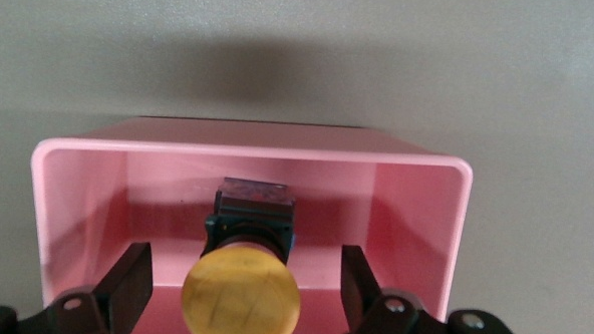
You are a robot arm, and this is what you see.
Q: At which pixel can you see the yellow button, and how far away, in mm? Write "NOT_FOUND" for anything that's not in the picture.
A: [241, 302], 120 millimetres
